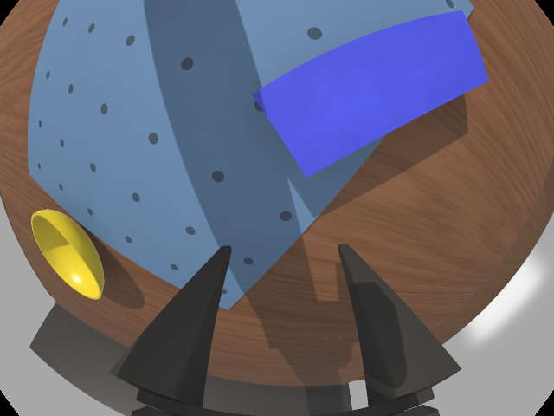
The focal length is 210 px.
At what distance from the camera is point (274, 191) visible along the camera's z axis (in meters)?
0.14

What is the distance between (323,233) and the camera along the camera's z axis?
6.40 inches

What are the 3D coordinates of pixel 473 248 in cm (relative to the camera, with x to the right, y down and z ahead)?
(25.3, 5.2, 17.6)

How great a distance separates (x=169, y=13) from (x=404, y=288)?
0.34 m

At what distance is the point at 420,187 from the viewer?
14.0 cm

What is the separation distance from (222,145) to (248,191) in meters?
0.04

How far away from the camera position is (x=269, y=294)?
0.20 m

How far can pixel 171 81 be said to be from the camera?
10.4 cm

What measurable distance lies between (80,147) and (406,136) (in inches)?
10.73

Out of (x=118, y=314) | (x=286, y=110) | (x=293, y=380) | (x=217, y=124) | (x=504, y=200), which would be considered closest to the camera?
(x=286, y=110)

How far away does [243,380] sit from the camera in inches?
16.76

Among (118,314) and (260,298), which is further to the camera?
(118,314)

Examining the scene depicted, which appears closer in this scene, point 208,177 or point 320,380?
point 208,177

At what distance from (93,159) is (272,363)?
42.9 centimetres

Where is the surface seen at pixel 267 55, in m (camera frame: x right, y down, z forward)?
(-0.006, -0.090, 0.098)

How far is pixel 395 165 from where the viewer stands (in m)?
0.13

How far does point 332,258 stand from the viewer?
176mm
